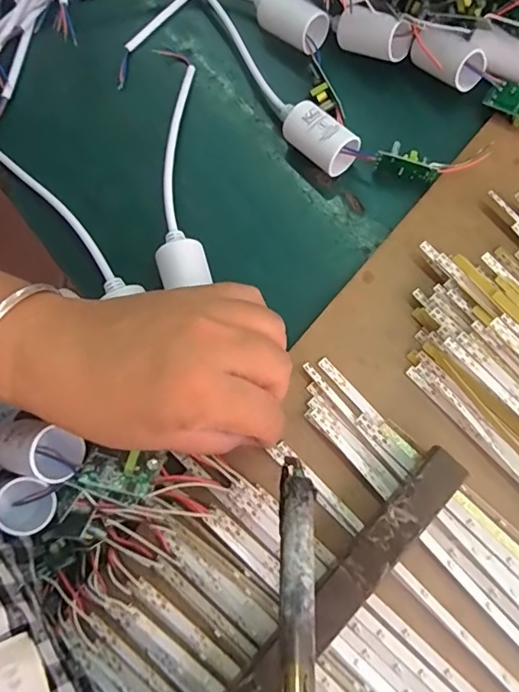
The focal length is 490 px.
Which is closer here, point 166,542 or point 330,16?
point 166,542

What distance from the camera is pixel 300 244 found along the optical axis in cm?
30.4

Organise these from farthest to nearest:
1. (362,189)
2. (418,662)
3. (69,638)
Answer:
(362,189) > (69,638) > (418,662)

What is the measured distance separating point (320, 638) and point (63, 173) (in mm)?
312

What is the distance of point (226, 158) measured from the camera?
1.042 ft

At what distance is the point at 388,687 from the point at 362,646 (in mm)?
20

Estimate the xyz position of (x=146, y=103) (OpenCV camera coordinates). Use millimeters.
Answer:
(-78, -170, 337)

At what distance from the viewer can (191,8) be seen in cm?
34.9

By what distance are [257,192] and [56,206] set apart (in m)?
0.132

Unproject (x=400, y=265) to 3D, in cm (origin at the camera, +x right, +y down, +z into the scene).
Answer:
(8.6, -5.0, 28.8)

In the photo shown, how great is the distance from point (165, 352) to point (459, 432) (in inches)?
6.49

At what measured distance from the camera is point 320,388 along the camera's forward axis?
0.910 ft

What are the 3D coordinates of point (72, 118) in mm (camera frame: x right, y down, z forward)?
(-130, -160, 344)

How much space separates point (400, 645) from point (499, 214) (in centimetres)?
23.7

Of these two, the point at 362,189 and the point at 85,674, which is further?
the point at 362,189

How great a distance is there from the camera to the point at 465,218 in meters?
0.289

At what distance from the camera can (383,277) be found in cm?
28.8

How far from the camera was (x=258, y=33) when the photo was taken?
340 mm

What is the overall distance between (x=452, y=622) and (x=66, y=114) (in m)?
0.388

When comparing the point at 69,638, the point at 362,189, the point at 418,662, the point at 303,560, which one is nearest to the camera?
the point at 303,560

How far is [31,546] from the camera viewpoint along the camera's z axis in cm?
30.2

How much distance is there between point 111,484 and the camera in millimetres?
260
